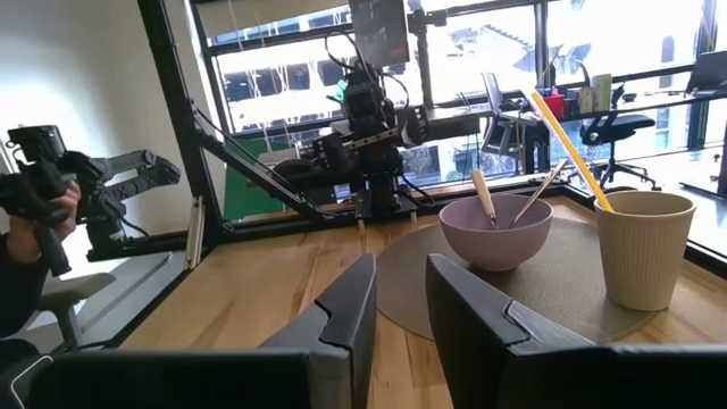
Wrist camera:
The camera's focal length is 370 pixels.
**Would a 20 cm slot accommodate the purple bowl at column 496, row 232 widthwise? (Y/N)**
Y

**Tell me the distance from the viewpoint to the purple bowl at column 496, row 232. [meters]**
0.436 m

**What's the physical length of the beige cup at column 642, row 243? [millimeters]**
124 mm

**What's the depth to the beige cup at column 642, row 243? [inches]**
13.6 in

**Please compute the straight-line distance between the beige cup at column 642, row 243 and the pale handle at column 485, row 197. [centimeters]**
23.5 cm

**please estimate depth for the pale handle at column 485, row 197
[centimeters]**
56.1 cm

